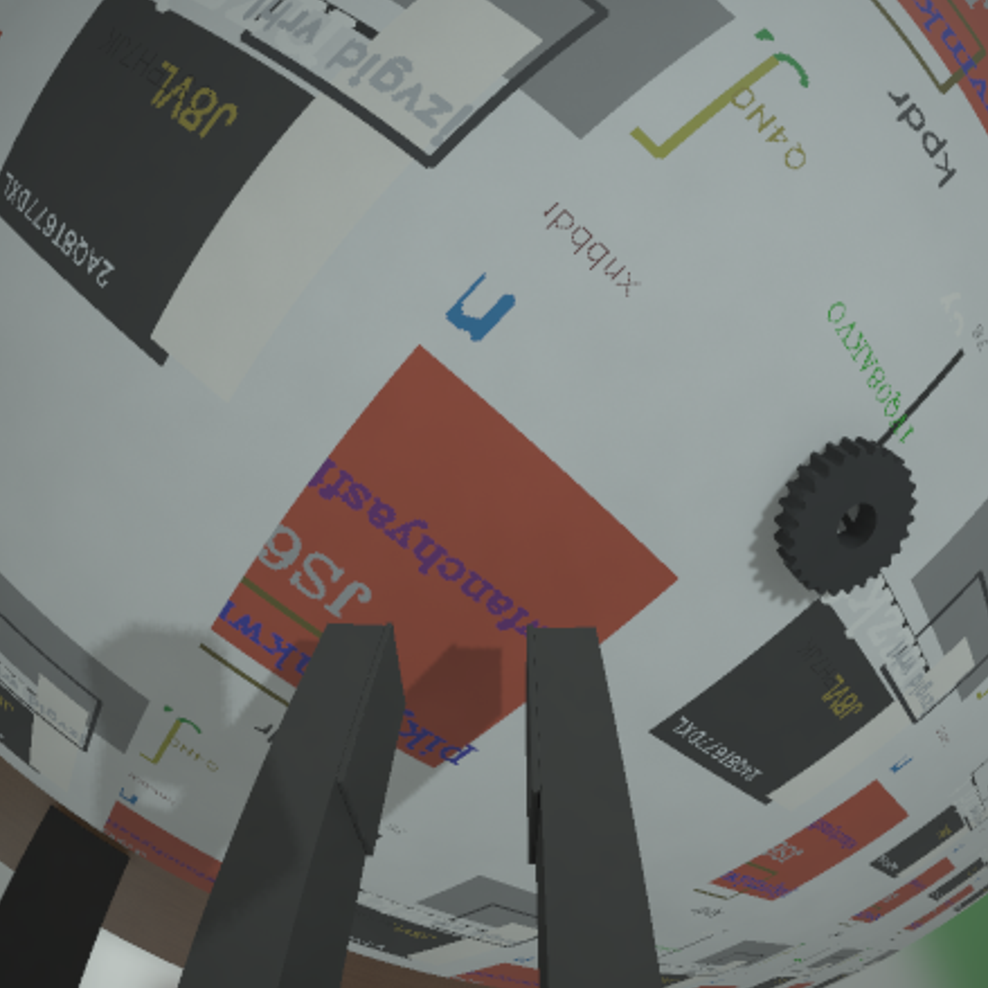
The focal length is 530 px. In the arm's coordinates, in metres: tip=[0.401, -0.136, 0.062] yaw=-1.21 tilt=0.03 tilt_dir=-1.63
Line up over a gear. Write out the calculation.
Gear: at (824, 507)
Where the gripper would land: (466, 606)
Offset right in the picture ≈ 0.077 m
Offset up in the picture ≈ 0.028 m
Picture right, in the arm's axes = (cos(yaw), sin(yaw)) = (cos(-1.21), sin(-1.21)) = (0.353, -0.936)
Picture up, in the arm's axes = (-sin(yaw), cos(yaw)) = (0.936, 0.353)
Move = offset right × picture right + offset up × picture up = 0.077 × (0.353, -0.936) + 0.028 × (0.936, 0.353) = (0.053, -0.062) m
New position = tip + move = (0.401, -0.136) + (0.053, -0.062) = (0.454, -0.198) m
Distance to move = √(0.053² + (-0.062)²) = 0.082 m
Lined up before the move (within 0.02 m)? 0.082 ≥ 0.02, so no
